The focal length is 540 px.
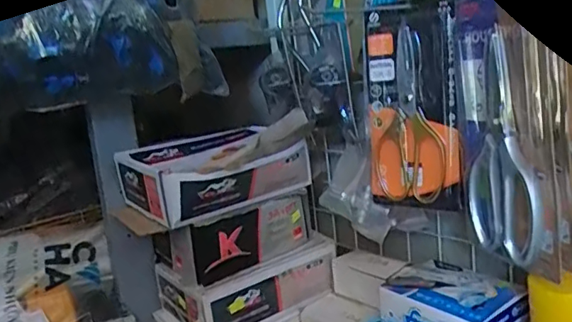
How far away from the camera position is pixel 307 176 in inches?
30.17

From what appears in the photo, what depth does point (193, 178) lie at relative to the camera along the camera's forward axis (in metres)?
0.64

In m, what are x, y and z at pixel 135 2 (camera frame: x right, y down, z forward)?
(-0.192, -0.201, 0.680)

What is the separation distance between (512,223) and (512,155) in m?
0.06

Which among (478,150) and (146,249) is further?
(146,249)

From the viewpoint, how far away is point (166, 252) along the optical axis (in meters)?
0.77

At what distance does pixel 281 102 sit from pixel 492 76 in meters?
0.38

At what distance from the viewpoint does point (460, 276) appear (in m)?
0.64

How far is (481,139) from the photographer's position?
513 mm

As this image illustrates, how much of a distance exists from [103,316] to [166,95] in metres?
0.33

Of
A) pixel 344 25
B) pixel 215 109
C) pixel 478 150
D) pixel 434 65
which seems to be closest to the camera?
pixel 478 150

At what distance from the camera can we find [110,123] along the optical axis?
719mm

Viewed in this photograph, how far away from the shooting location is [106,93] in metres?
0.74

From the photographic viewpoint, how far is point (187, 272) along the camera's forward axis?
0.71 meters

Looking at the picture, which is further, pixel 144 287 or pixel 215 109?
pixel 215 109

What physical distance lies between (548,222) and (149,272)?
0.55 m

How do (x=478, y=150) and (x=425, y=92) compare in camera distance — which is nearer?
(x=478, y=150)

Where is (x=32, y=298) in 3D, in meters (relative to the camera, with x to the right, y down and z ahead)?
(-0.340, 0.184, 0.721)

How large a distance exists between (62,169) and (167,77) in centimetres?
43.6

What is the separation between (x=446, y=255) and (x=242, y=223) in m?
0.28

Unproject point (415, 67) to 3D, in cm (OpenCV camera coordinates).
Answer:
(14.6, -10.6, 60.8)

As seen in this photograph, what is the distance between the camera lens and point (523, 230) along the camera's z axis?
1.550ft

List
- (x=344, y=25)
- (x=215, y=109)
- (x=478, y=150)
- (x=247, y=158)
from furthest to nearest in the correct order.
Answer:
1. (x=215, y=109)
2. (x=344, y=25)
3. (x=247, y=158)
4. (x=478, y=150)
